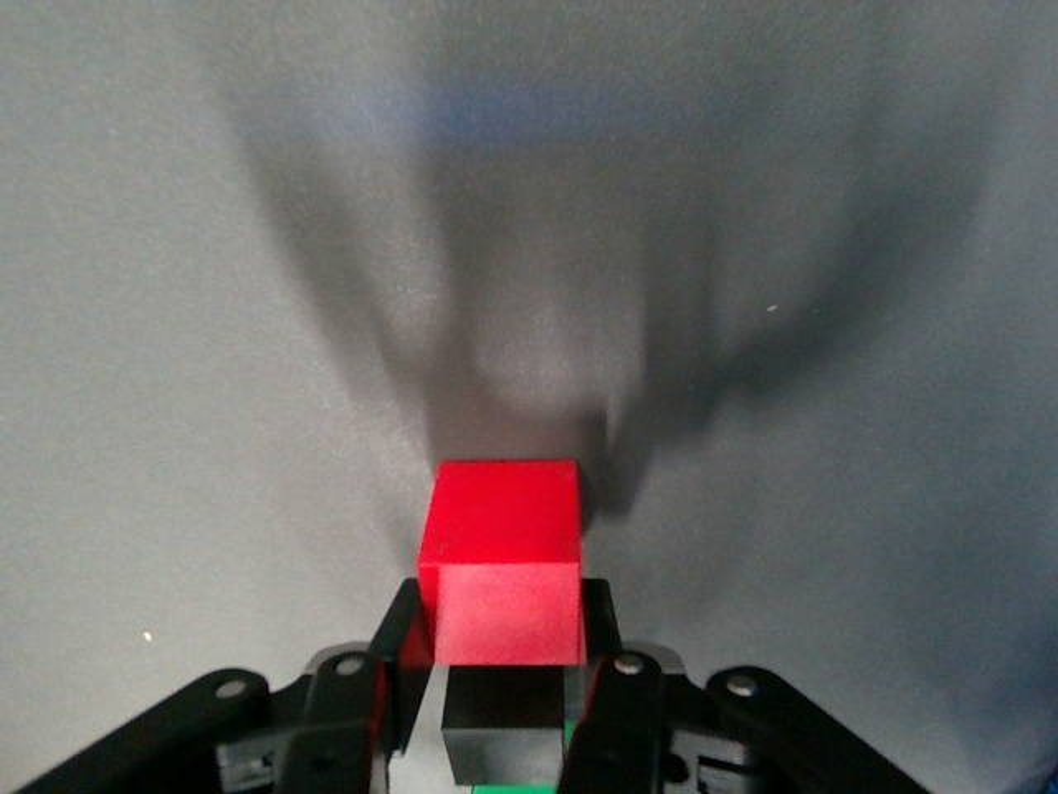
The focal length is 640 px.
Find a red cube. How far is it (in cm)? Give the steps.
Position in the image: (500, 564)
Endpoints: (498, 462), (502, 664)
Apparent size = √((502 − 498)² + (664 − 462)²) = 202 px
Physical size ≈ 4.8 cm
Distance from the camera = focal length × physical size / apparent size = 640 × 4.8 / 202 = 15.2 cm
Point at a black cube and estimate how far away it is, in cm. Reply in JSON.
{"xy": [509, 728], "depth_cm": 15.1}
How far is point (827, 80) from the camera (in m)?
0.12
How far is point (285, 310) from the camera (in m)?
0.14
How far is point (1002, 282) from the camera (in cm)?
13.7
